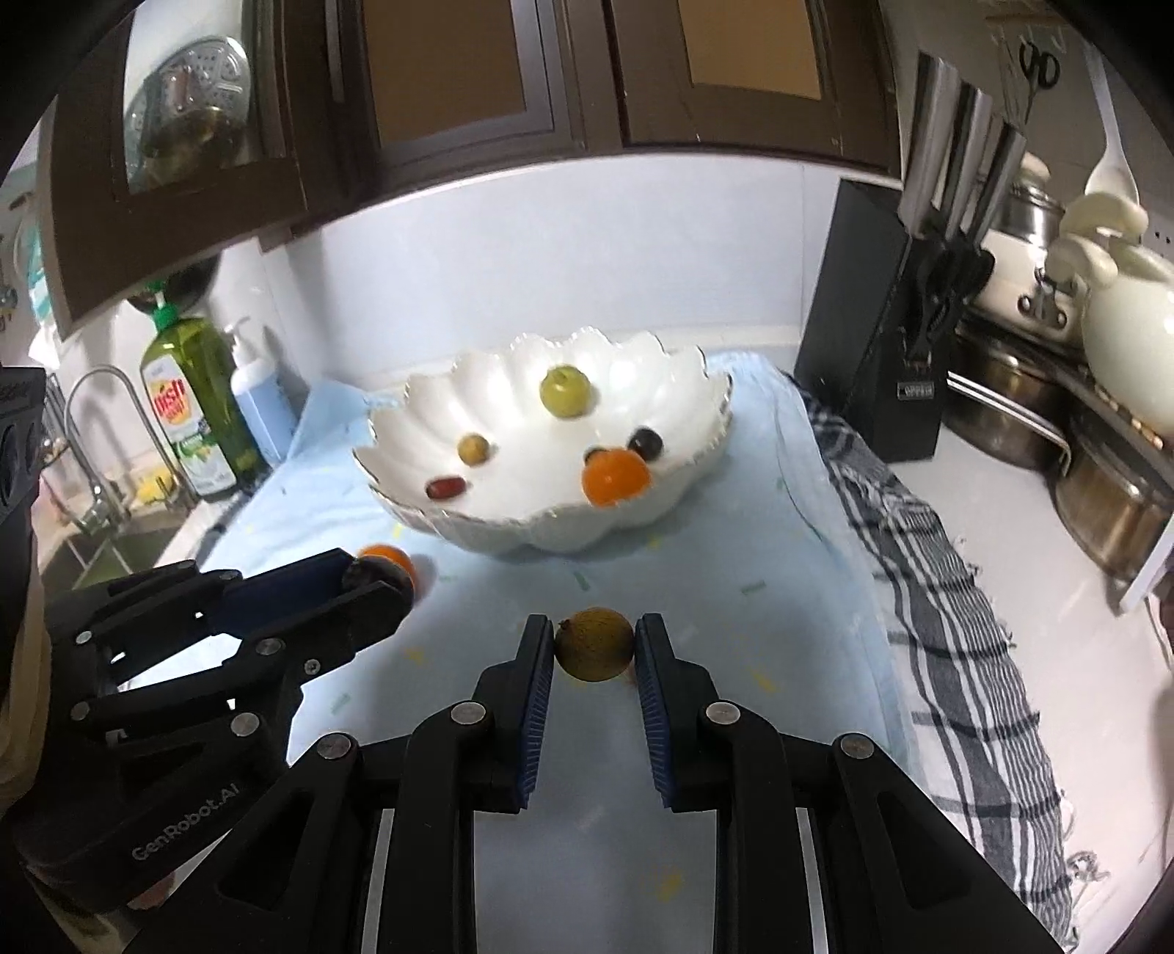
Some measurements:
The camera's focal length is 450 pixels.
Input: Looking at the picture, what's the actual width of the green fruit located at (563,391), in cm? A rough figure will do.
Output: 5 cm.
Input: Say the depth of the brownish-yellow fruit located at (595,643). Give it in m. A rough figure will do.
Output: 0.12 m.
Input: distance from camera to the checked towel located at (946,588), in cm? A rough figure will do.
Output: 23 cm.
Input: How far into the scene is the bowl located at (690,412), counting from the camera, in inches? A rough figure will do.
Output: 13 in.
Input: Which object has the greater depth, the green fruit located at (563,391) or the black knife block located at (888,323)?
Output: The green fruit.
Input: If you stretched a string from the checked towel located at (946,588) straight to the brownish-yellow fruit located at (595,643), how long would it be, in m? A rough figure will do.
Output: 0.25 m.
